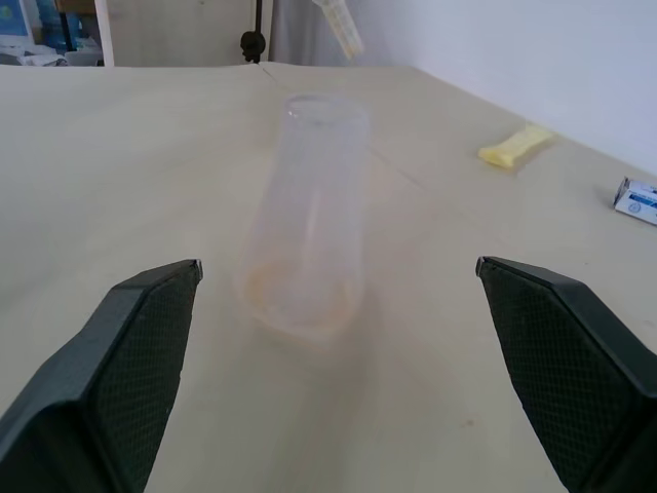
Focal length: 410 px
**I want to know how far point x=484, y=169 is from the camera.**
Around 529 mm

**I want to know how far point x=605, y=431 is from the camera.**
Around 60 mm

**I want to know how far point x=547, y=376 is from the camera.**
Around 73 mm

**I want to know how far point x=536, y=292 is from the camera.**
Around 76 mm

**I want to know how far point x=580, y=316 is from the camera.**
Around 67 mm

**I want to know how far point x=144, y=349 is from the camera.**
Around 69 mm

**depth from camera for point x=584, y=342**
Around 64 mm

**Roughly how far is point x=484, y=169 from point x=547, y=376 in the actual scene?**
Around 503 mm

